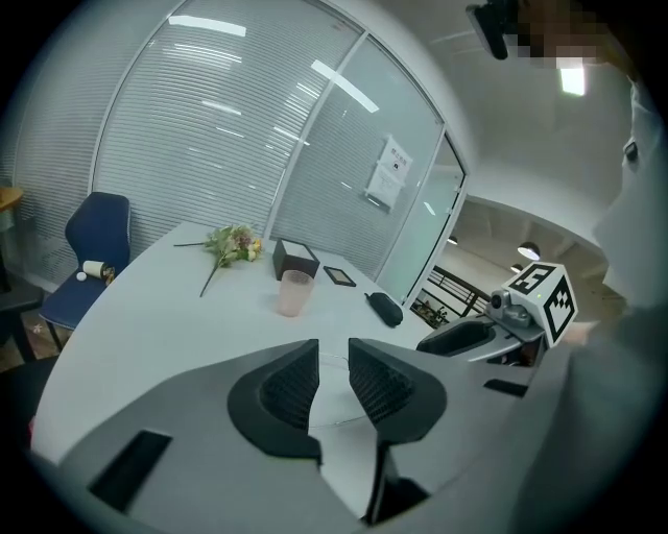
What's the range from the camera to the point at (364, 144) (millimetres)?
Close to 874 millimetres.
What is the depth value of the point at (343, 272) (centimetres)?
The depth is 79 centimetres.
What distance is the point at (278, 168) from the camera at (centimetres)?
Looks like 73 centimetres.
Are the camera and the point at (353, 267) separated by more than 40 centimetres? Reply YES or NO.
YES.
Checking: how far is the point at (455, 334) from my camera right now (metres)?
Around 0.16 metres.
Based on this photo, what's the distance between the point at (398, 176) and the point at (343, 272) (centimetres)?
That's roughly 92 centimetres.
